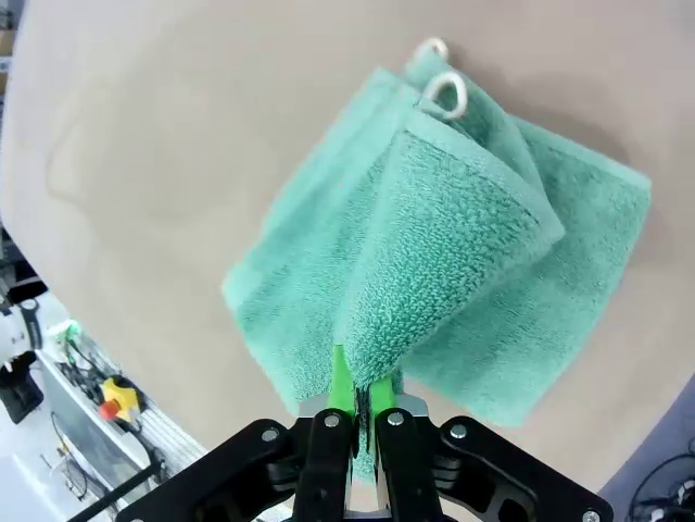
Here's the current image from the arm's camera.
1. Is the surface at 460,36 farther from the camera than the surface at 79,233, or is it the other way around?
Options: the surface at 79,233 | the surface at 460,36
the surface at 79,233
2. Give me the direct distance from the surface at 112,135 to the surface at 566,74.
Options: 455 mm | 921 mm | 111 mm | 225 mm
455 mm
3. Estimate the distance that separates the surface at 85,163 and the surface at 54,255.
Options: 210 mm | 111 mm | 58 mm
210 mm
4. Quick one: depth of the surface at 112,135?
Options: 387 mm | 253 mm
387 mm
5. How distant is the surface at 460,36 from the surface at 686,303?
Options: 341 mm | 225 mm | 515 mm | 149 mm
225 mm
6. Which is closer to the camera if you compare the surface at 566,74 and the surface at 85,163?
Options: the surface at 566,74 | the surface at 85,163
the surface at 566,74
